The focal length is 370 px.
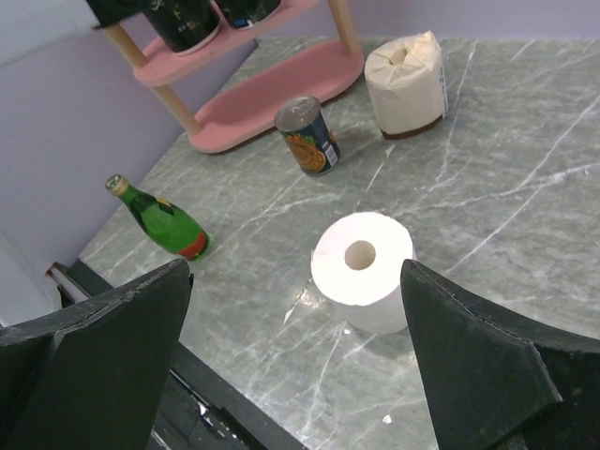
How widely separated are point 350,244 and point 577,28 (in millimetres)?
525

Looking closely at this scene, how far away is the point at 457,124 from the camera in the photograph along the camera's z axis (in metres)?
0.57

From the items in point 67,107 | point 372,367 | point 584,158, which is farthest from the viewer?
point 67,107

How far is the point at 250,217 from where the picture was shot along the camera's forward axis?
0.63m

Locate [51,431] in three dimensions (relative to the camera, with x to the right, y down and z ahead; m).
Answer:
(-0.051, 0.041, 0.072)

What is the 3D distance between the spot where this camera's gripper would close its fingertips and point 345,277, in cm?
24.3

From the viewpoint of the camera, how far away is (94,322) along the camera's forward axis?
0.08 metres

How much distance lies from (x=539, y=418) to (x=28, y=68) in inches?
32.42

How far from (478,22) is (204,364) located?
72.3 cm

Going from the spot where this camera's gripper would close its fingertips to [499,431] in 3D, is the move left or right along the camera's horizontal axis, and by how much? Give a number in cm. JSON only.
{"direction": "right", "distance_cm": 4.4}

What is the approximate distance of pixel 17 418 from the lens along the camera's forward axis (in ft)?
0.21

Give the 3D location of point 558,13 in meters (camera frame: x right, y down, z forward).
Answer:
(0.392, -0.327, 0.569)

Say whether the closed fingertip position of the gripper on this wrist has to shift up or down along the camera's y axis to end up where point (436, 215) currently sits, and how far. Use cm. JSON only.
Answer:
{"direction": "up", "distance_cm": 2.9}

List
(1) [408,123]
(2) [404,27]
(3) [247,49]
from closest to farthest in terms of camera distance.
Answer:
(1) [408,123] < (2) [404,27] < (3) [247,49]

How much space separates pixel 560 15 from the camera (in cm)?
56.9

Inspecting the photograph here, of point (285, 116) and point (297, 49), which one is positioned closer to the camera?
point (285, 116)

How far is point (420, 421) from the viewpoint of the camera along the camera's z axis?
0.38 m

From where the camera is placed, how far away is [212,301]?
1.848 ft

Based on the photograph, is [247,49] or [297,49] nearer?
[297,49]

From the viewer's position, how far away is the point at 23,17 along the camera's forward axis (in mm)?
285

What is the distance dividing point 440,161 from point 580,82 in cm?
23.0

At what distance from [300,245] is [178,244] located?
19.3 centimetres

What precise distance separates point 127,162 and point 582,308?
2.747 feet

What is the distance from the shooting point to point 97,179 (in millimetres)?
771

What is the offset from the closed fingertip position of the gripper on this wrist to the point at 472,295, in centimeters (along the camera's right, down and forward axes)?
(5.1, 0.2, -4.7)

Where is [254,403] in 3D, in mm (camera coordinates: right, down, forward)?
(-65, 224, 454)

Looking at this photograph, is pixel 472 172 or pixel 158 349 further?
pixel 472 172
